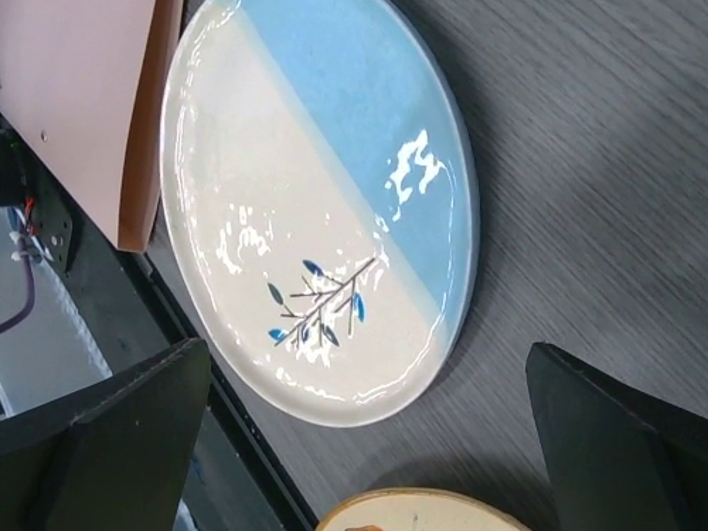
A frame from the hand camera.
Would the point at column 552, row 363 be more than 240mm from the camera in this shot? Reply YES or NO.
NO
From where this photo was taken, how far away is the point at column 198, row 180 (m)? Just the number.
0.308
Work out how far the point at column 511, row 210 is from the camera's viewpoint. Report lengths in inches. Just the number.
7.5
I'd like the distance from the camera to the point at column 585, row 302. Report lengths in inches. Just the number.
7.0
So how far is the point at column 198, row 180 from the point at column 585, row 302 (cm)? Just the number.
21.5
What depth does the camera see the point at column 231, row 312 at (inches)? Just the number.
12.3
